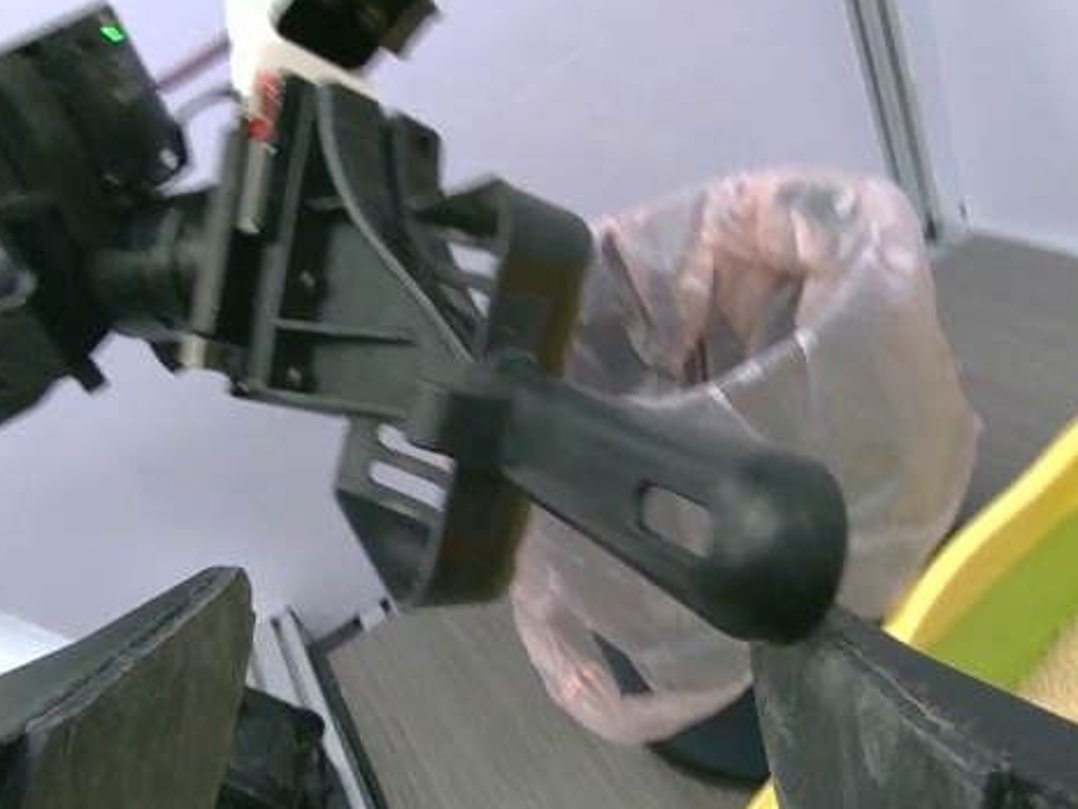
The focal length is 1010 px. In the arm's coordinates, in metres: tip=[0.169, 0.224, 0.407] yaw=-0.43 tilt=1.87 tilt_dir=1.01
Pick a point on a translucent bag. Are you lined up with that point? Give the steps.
Translucent bag: at (749, 314)
Spot straight below the gripper: below the picture
Offset right in the picture ≈ 0.072 m
Offset up in the picture ≈ 0.408 m
Picture right, in the arm's axes = (cos(yaw), sin(yaw)) = (cos(-0.43), sin(-0.43)) = (0.909, -0.417)
Picture up, in the arm's axes = (-sin(yaw), cos(yaw)) = (0.417, 0.909)
Move = offset right × picture right + offset up × picture up = 0.072 × (0.909, -0.417) + 0.408 × (0.417, 0.909) = (0.236, 0.341) m
New position = tip + move = (0.169, 0.224) + (0.236, 0.341) = (0.405, 0.565) m
Distance to move = √(0.236² + 0.341²) = 0.415 m
Lined up (within 0.02 m)? 0.415 ≥ 0.02, so no
